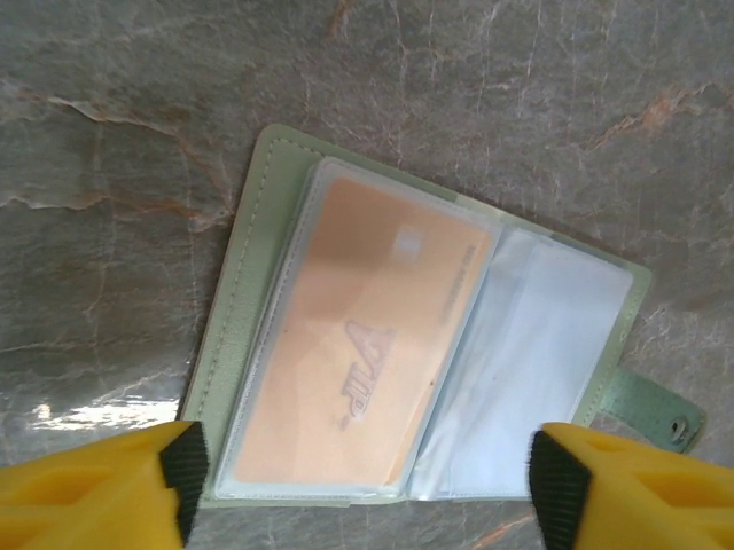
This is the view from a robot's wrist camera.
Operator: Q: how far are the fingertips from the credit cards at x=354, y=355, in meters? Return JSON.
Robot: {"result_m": 0.037}
